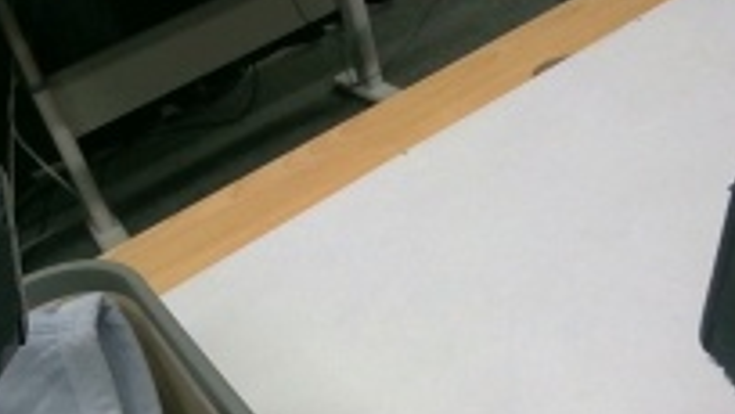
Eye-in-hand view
How distant is the surface at (412, 192) from the surface at (470, 9)? Round it. Use a full sentence.
Answer: Measured point to point, the surface at (470, 9) and the surface at (412, 192) are 197 cm apart.
what is distance between the surface at (383, 372) and the surface at (448, 408)
Round it. Use a full sentence.
Answer: A string stretched from the surface at (383, 372) to the surface at (448, 408) would measure 3 cm.
is the surface at (448, 408) further away than 50 cm from cam
Yes or no?
Answer: No
Please tell me the depth of the surface at (120, 12) as seen from the camera. Round it. Use a full sentence.
Answer: The distance from the camera to the surface at (120, 12) comes out to 171 cm.
the surface at (700, 253) vs the surface at (470, 9), which is further away
Use a full sentence.
Answer: Seen from the camera, of the surface at (700, 253) and the surface at (470, 9) the further one is the surface at (470, 9).
Quick one: depth of the surface at (383, 372)? Round it. Use a full sentence.
Answer: As far as I can tell, the surface at (383, 372) is 32 cm from the camera.
what depth is the surface at (225, 369) at
Round it. Use a full sentence.
Answer: In this image, the depth of the surface at (225, 369) is roughly 34 cm.
